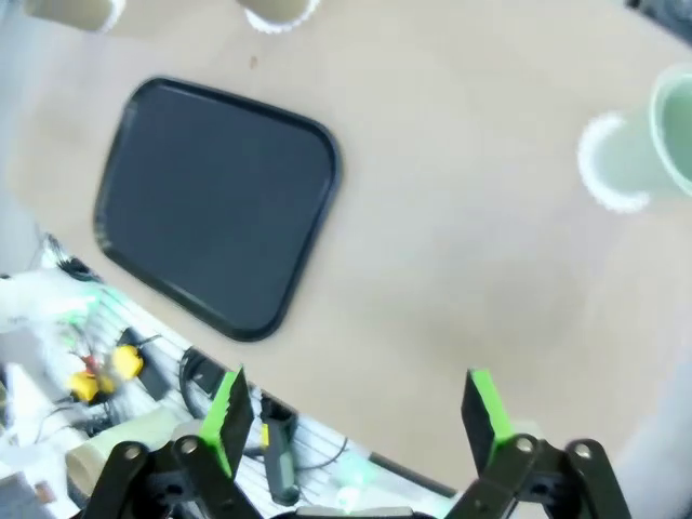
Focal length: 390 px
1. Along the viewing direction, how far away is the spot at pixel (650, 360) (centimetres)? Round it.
32 centimetres
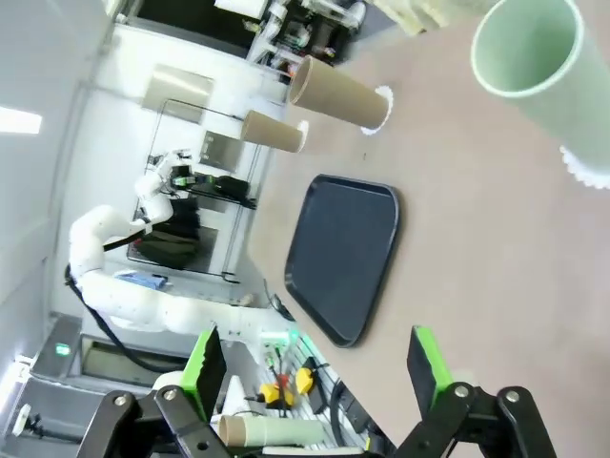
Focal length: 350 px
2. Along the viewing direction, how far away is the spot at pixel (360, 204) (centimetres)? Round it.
58 centimetres
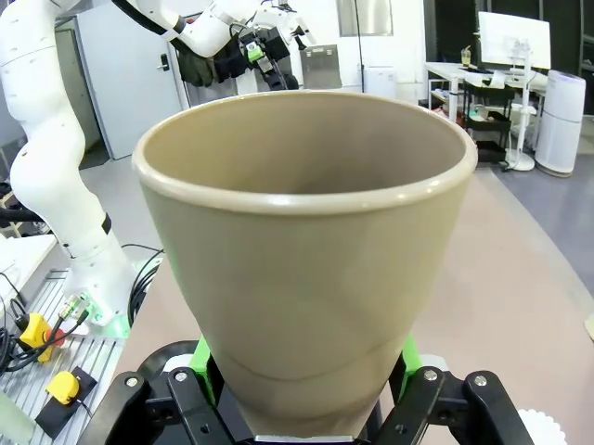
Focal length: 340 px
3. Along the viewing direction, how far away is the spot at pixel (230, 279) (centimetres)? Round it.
6 centimetres
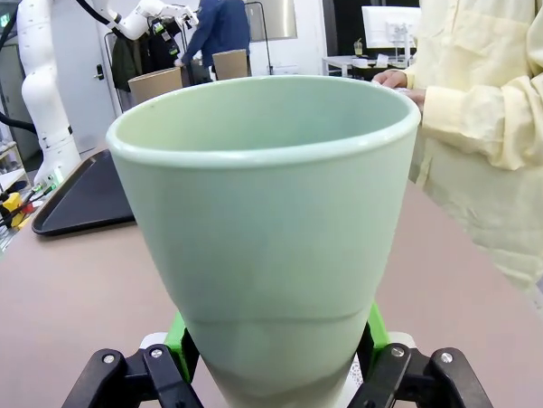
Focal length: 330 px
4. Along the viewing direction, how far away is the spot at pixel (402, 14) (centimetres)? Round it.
254 centimetres
